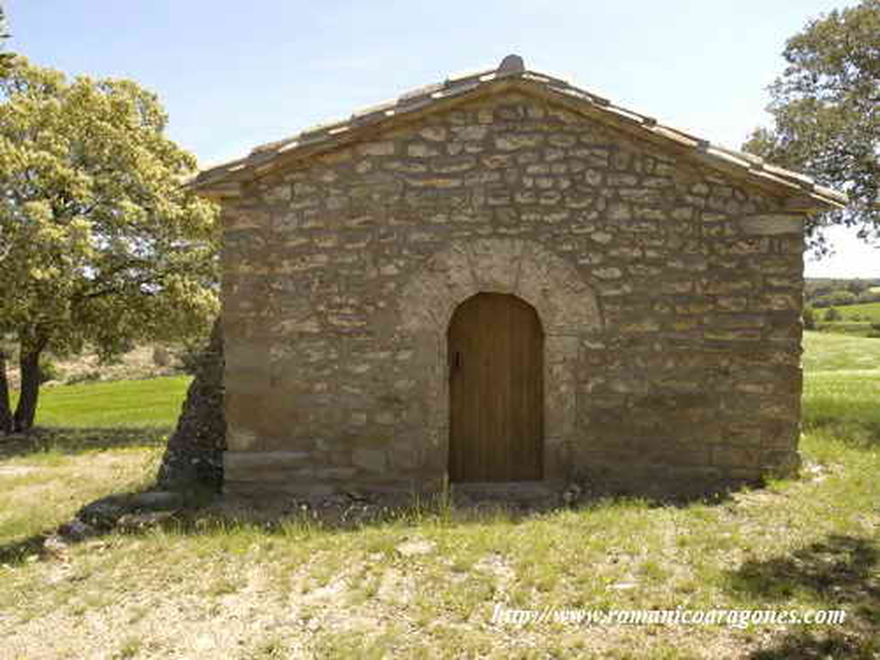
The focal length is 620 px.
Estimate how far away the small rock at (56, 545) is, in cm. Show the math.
Edge pixels: (42, 546), (67, 546)
True size ~ 21.6 cm
Size in the image = 67 - 42 = 25 px
Distance from the camera = focal length * true size / size in the image = 620 * 21.6 / 25 = 535.7 cm
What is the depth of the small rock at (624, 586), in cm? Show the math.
Edge pixels: (608, 588), (637, 585)
True size ~ 20.2 cm
Size in the image = sqrt((637 - 608)**2 + (588 - 585)**2) = 29 px
Distance from the camera = focal length * true size / size in the image = 620 * 20.2 / 29 = 431.9 cm
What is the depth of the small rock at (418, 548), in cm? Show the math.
Edge pixels: (396, 550), (435, 545)
True size ~ 32.2 cm
Size in the image = sqrt((435 - 396)**2 + (550 - 545)**2) = 39 px
Distance from the camera = focal length * true size / size in the image = 620 * 32.2 / 39 = 511.9 cm
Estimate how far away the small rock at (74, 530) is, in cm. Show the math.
Edge pixels: (57, 529), (95, 529)
True size ~ 35.4 cm
Size in the image = 95 - 57 = 38 px
Distance from the camera = focal length * true size / size in the image = 620 * 35.4 / 38 = 577.6 cm
